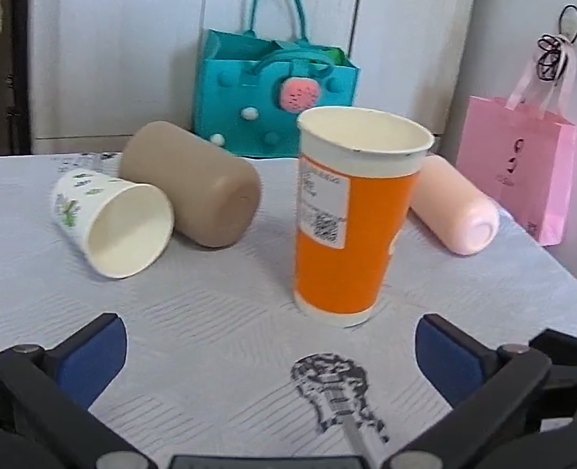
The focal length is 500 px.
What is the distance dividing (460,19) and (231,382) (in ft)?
3.79

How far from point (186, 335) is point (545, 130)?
0.84 metres

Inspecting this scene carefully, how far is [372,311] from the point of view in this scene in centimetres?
34.3

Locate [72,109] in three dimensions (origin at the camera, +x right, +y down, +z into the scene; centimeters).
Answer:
(-43.3, -24.8, 91.5)

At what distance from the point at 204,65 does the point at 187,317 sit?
58.4 cm

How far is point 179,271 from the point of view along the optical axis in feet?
1.16

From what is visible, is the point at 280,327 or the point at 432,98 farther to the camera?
the point at 432,98

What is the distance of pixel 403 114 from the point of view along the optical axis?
3.986 ft

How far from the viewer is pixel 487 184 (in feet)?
3.42

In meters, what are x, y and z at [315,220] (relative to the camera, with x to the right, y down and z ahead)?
(0.016, -0.008, 0.294)

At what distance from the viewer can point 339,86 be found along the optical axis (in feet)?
2.87

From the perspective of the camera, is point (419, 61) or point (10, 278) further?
point (419, 61)

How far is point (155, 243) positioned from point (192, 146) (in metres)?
0.08

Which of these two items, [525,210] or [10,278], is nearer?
[10,278]

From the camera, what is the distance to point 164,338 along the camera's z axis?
0.968ft

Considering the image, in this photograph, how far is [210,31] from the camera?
2.930ft

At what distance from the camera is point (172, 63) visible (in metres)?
0.94

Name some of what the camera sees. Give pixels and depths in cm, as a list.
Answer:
- pale grey worktop (192, 338): 29.9 cm
- white paper cup (114, 219): 32.4 cm
- tan cup (192, 185): 35.4 cm
- peach cup (457, 207): 42.3 cm
- pink bag (516, 166): 96.1 cm
- orange paper cup (351, 226): 28.4 cm
